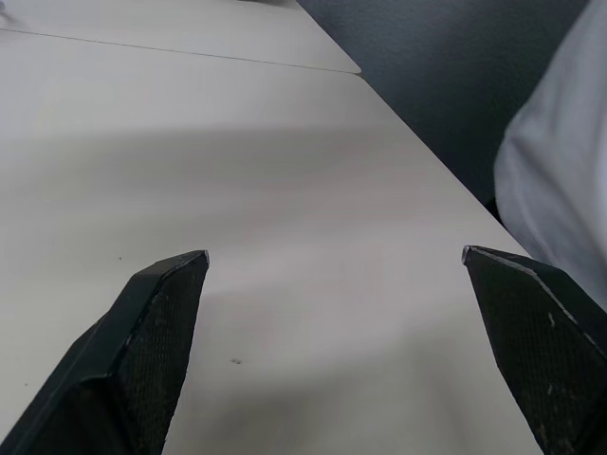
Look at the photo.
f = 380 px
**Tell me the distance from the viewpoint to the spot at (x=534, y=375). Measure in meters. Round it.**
0.07 m.

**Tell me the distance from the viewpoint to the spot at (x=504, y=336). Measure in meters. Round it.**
0.08 m.

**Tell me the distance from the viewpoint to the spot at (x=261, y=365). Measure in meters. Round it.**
0.11 m.

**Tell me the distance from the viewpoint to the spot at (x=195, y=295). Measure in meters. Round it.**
0.09 m.

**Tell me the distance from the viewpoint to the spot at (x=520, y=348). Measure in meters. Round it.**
0.08 m.

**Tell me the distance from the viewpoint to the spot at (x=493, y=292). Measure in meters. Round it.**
0.09 m.

